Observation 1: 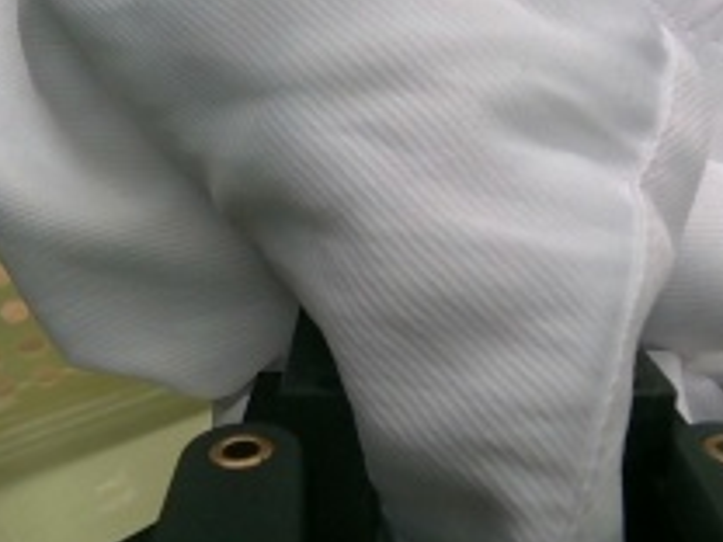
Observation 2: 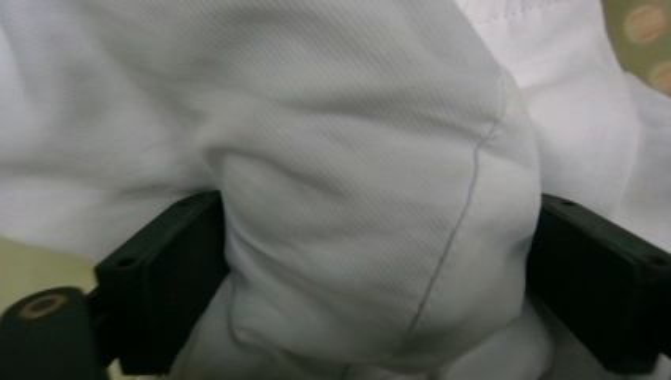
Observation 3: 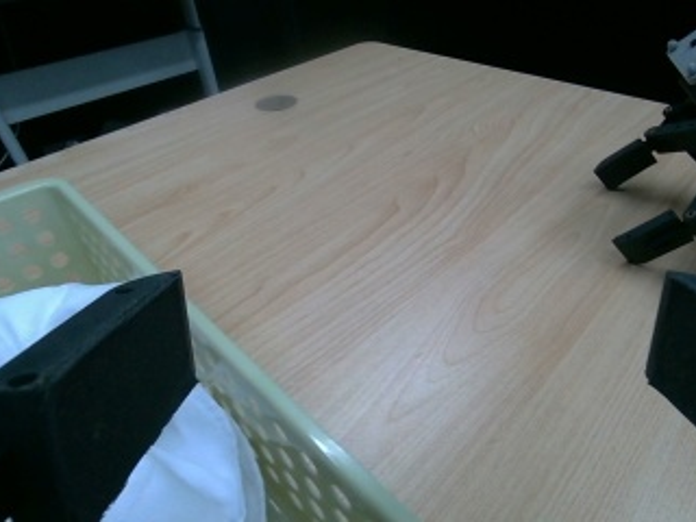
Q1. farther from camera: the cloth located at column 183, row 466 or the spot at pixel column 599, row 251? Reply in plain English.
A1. It's the spot at pixel column 599, row 251.

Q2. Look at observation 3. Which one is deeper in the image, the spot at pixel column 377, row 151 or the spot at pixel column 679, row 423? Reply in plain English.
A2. It's the spot at pixel column 377, row 151.

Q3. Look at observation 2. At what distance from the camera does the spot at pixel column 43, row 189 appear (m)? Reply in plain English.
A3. It's 0.086 meters away.

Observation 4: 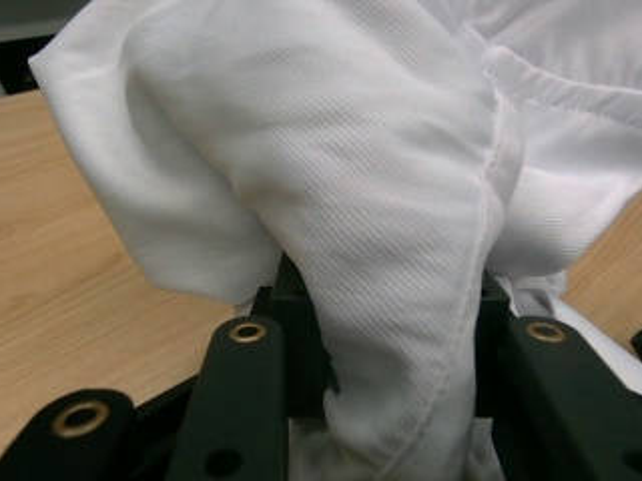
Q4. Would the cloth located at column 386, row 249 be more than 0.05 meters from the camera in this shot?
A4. yes

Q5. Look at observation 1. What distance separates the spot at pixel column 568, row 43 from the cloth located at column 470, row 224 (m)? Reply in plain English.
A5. That's roughly 0.020 meters.

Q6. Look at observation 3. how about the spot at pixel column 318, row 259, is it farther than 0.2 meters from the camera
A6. yes

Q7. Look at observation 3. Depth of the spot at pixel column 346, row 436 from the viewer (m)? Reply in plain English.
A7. The camera is 0.227 meters from the spot at pixel column 346, row 436.

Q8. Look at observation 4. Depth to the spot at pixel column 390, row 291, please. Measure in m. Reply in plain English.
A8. That's 0.070 meters.

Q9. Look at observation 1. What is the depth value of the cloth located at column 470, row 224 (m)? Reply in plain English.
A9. Estimated at 0.070 meters.

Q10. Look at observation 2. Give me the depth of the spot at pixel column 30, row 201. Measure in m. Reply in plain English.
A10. 0.086 meters from the camera.

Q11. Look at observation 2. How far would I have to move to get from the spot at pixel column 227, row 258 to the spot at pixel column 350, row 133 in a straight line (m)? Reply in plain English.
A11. Somewhere around 0.046 meters.

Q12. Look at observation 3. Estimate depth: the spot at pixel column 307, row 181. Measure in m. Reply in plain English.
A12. 0.416 meters from the camera.

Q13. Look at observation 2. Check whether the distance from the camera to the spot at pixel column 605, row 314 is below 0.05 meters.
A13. no

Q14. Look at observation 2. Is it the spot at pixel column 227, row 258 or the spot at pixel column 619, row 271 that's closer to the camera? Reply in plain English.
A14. The spot at pixel column 619, row 271 is in front.

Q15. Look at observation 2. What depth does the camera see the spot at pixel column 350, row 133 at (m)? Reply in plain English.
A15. Roughly 0.070 meters.

